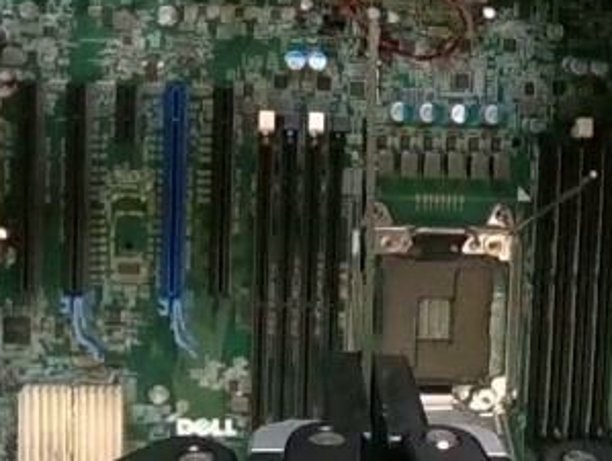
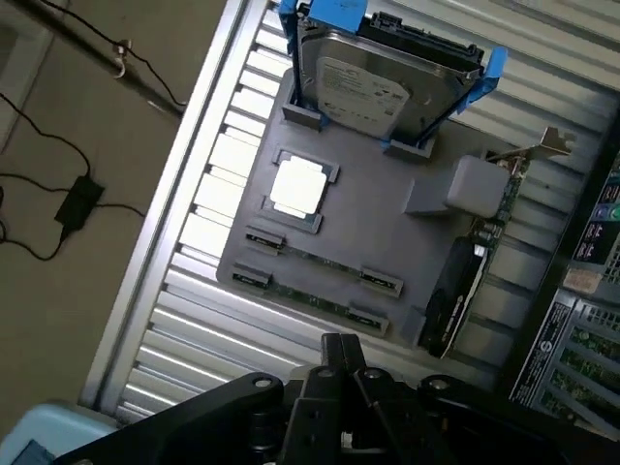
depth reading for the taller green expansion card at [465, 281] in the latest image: 27.3cm
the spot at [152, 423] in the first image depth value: 36.3cm
